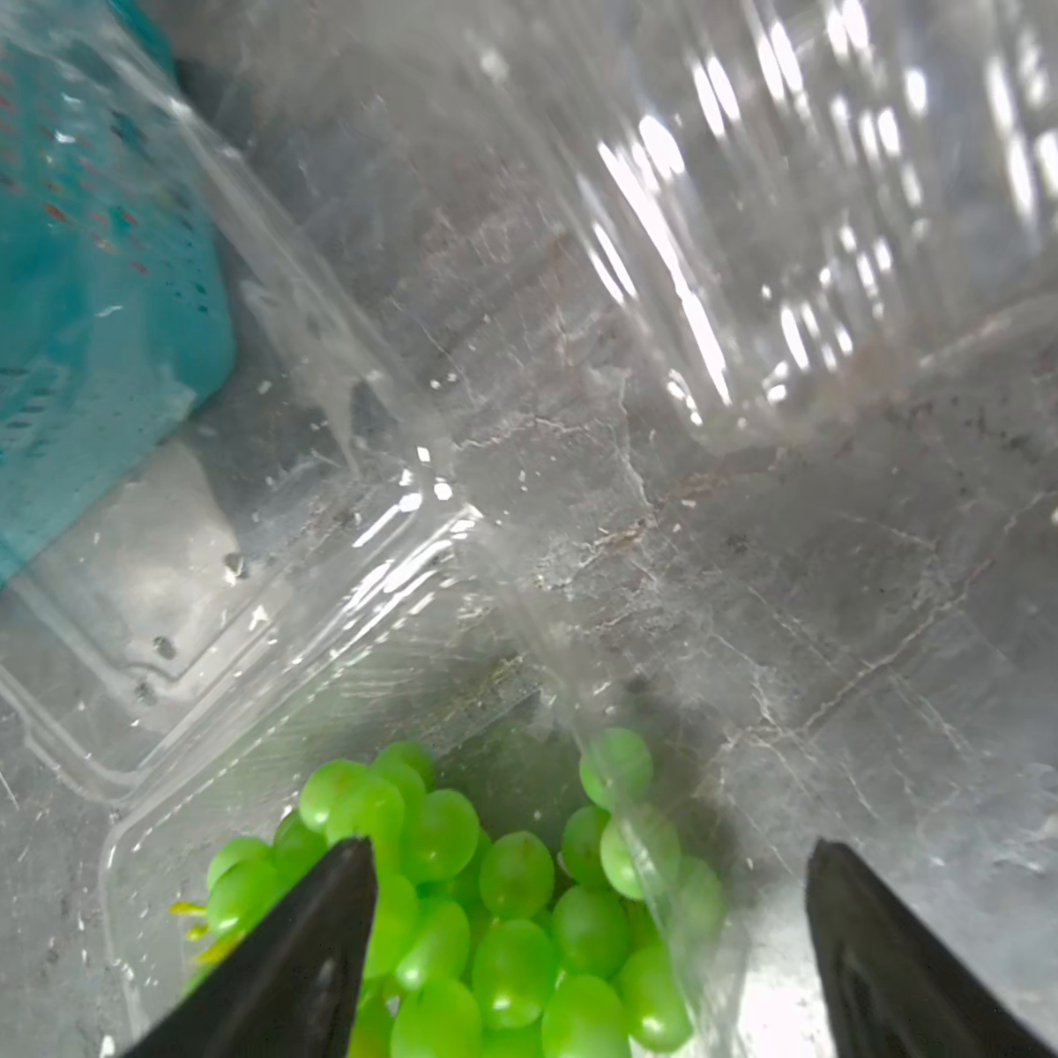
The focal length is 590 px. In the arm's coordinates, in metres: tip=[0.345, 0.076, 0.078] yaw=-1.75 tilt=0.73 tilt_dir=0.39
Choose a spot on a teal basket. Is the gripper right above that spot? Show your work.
Teal basket: pixel (10, 368)
Going straight down, the gripper lands at: (718, 768)
Offset right in the picture ~ -0.199 m
Offset up in the picture ~ 0.108 m
Picture right, in the arm's axes = (cos(yaw), sin(yaw)) = (cos(-1.75), sin(-1.75)) = (-0.178, -0.984)
Picture up, in the arm's axes = (-sin(yaw), cos(yaw)) = (0.984, -0.178)
Move = offset right * picture right + offset up * picture up = -0.199 * (-0.178, -0.984) + 0.108 * (0.984, -0.178) = (0.142, 0.177) m
New position = tip + move = (0.345, 0.076) + (0.142, 0.177) = (0.487, 0.253) m
Length of the move = sqrt(0.142**2 + 0.177**2) = 0.227 m
Lined up (within 0.02 m)? 0.227 >= 0.02, so no
